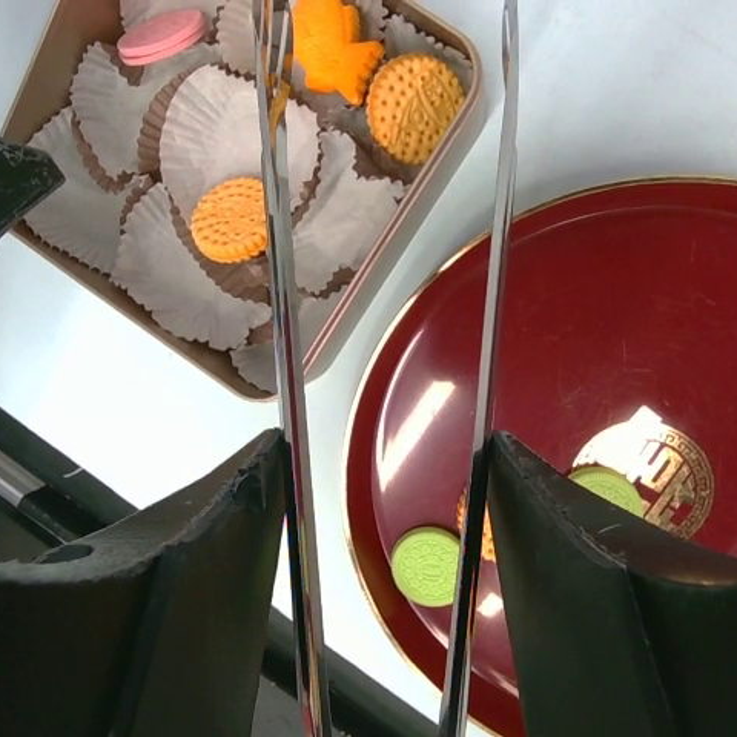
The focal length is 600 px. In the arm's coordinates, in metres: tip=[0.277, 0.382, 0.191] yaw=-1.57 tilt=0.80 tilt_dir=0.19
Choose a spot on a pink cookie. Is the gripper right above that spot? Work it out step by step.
Pink cookie: pixel (174, 31)
Going straight down, the gripper lands at: (454, 371)
Offset right in the image ≈ -0.129 m
Offset up in the image ≈ 0.165 m
Image right, in the arm's axes = (cos(yaw), sin(yaw)) = (cos(-1.57), sin(-1.57)) = (0.001, -1.000)
Image up, in the arm's axes = (-sin(yaw), cos(yaw)) = (1.000, 0.001)
Move = offset right × image right + offset up × image up = -0.129 × (0.001, -1.000) + 0.165 × (1.000, 0.001) = (0.165, 0.129) m
Target = tip + move = (0.277, 0.382) + (0.165, 0.129) = (0.442, 0.511) m
Distance to move = √(0.165² + 0.129²) = 0.209 m
Lined up (within 0.02 m)? 0.209 ≥ 0.02, so no
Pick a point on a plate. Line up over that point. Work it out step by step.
Plate: pixel (688, 344)
Going straight down, the gripper lands at: (454, 371)
Offset right in the image ≈ 0.113 m
Offset up in the image ≈ 0.014 m
Image right, in the arm's axes = (cos(yaw), sin(yaw)) = (cos(-1.57), sin(-1.57)) = (0.001, -1.000)
Image up, in the arm's axes = (-sin(yaw), cos(yaw)) = (1.000, 0.001)
Move = offset right × image right + offset up × image up = 0.113 × (0.001, -1.000) + 0.014 × (1.000, 0.001) = (0.014, -0.113) m
Target = tip + move = (0.277, 0.382) + (0.014, -0.113) = (0.291, 0.269) m
Distance to move = √(0.014² + (-0.113)²) = 0.114 m
Lined up before the move (within 0.02 m)? 0.114 ≥ 0.02, so no
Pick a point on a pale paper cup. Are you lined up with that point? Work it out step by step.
Pale paper cup: pixel (157, 269)
Going straight down, the gripper lands at: (454, 371)
Offset right in the image ≈ -0.153 m
Offset up in the image ≈ 0.054 m
Image right, in the arm's axes = (cos(yaw), sin(yaw)) = (cos(-1.57), sin(-1.57)) = (0.001, -1.000)
Image up, in the arm's axes = (-sin(yaw), cos(yaw)) = (1.000, 0.001)
Move = offset right × image right + offset up × image up = -0.153 × (0.001, -1.000) + 0.054 × (1.000, 0.001) = (0.054, 0.153) m
Target = tip + move = (0.277, 0.382) + (0.054, 0.153) = (0.331, 0.535) m
Distance to move = √(0.054² + 0.153²) = 0.162 m
Lined up (within 0.02 m)? 0.162 ≥ 0.02, so no
